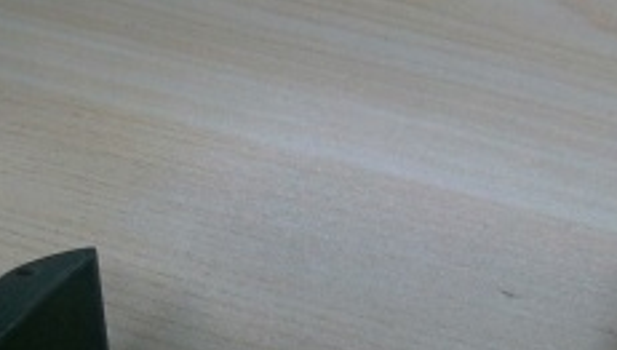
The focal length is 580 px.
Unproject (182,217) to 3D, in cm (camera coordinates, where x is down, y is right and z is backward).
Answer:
(0.4, -1.2, -5.7)

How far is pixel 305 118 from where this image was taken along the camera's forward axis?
2.51 inches

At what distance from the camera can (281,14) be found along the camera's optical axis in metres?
0.073

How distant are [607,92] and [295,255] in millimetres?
40

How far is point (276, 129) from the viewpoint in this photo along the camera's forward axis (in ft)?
0.207

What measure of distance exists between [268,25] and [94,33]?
21 mm

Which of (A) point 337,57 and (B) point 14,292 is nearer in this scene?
(B) point 14,292

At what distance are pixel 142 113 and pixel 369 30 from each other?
0.028 metres

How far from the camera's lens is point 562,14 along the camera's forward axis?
0.236 feet

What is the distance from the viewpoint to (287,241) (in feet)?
0.182

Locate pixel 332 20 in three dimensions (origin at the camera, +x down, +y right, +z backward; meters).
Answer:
(-0.019, 0.003, -0.072)

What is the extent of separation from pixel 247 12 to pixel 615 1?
0.151ft

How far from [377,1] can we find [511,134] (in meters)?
0.024

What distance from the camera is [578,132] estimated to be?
6.2 centimetres

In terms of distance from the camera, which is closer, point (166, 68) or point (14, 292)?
point (14, 292)

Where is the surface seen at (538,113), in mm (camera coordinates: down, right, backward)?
(-7, 25, -64)

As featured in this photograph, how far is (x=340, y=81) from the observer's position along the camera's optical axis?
0.218 feet

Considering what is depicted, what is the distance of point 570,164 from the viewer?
6.0cm

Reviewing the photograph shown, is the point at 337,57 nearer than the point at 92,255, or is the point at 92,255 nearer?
the point at 92,255

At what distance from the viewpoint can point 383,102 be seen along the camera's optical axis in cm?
6.5
